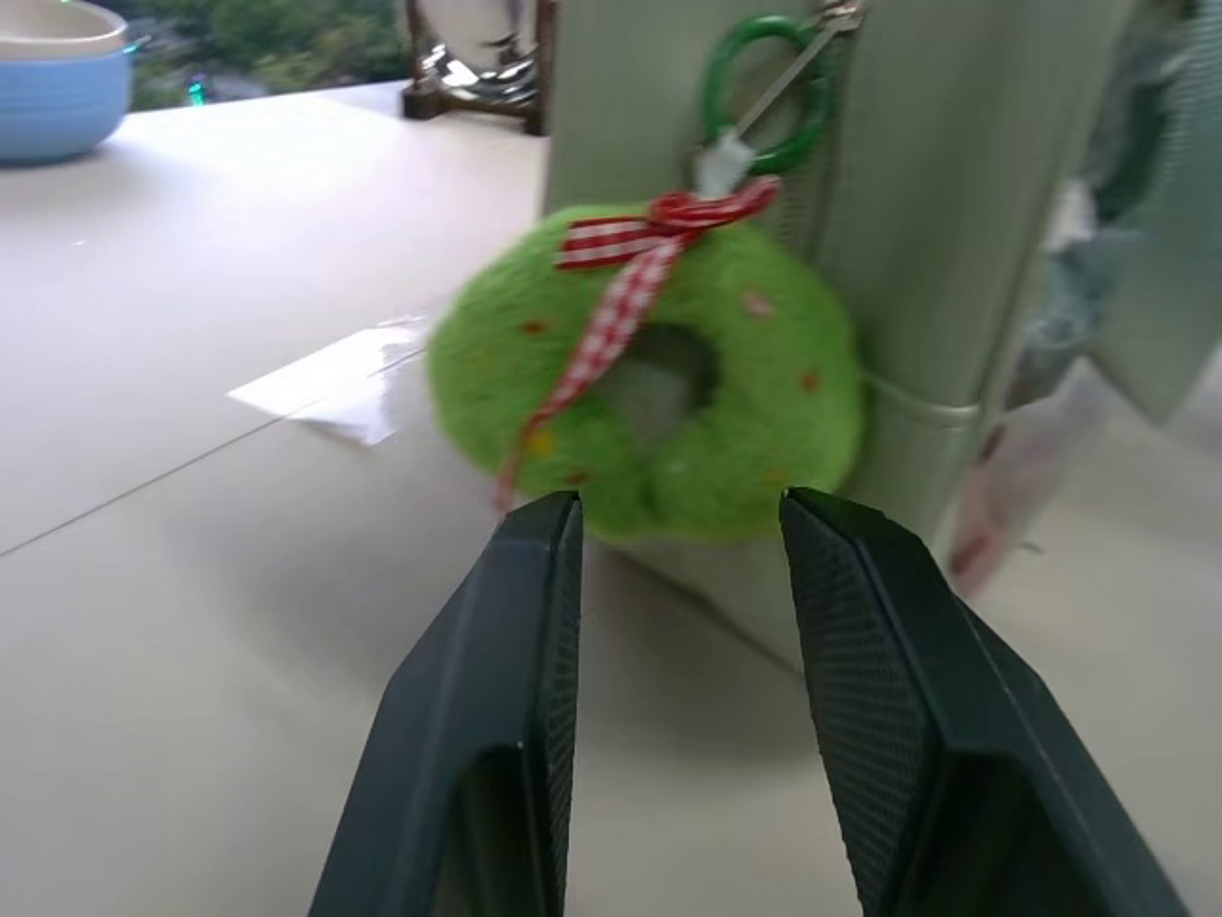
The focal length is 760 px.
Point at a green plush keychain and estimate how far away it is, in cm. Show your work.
Pixel: (527, 342)
Edges: (437, 412), (851, 340)
Size in the image = √((851 − 437)² + (412 − 340)²) = 420 px
True size ≈ 7.2 cm
Depth = focal length × true size ÷ size in the image = 760 × 7.2 ÷ 420 = 13.0 cm
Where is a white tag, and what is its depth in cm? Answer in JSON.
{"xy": [722, 163], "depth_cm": 12.2}
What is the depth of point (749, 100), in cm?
12.3
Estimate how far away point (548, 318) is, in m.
0.12
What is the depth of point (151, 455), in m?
0.20
